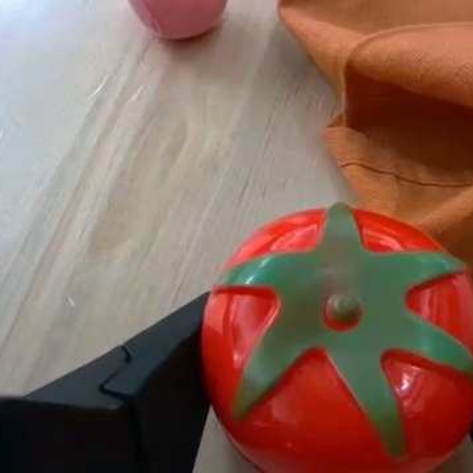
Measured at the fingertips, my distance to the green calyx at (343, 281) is 3.5 cm.
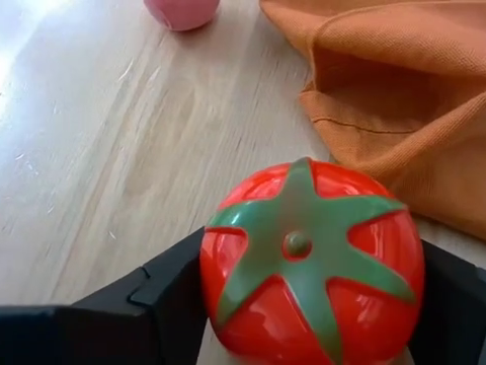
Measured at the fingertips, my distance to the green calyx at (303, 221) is 3.7 cm.
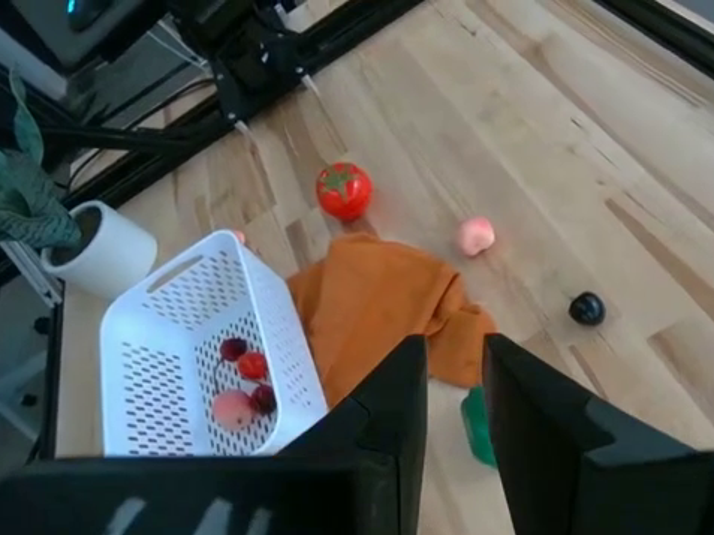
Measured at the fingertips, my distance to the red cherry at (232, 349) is 37.2 cm.
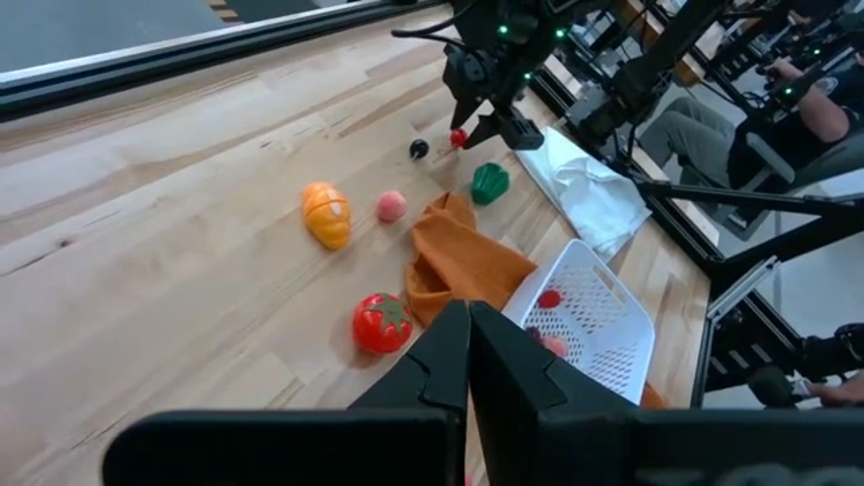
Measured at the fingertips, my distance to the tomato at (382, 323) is 27.4 cm.
